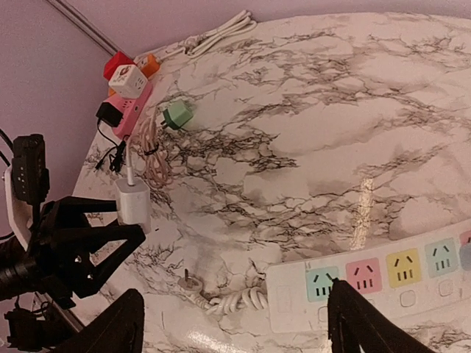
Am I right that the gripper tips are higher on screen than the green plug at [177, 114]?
No.
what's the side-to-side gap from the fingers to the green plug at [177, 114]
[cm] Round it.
Best guess: 9 centimeters to the left.
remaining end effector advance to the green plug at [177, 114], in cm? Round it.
About 38 centimeters, forward only.
